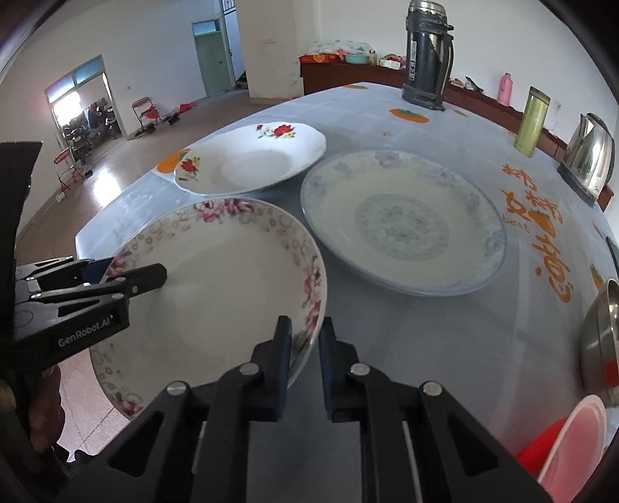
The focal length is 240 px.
How far does the surface at (x=408, y=157) lie from the point of view of this shot?
0.213 m or so.
Judging by depth only, is the surface at (x=294, y=284) nearer to the viewer than the surface at (x=469, y=97)?
Yes.
Estimate how far from the lens the surface at (x=359, y=267) is.
I'd estimate 0.126 m.
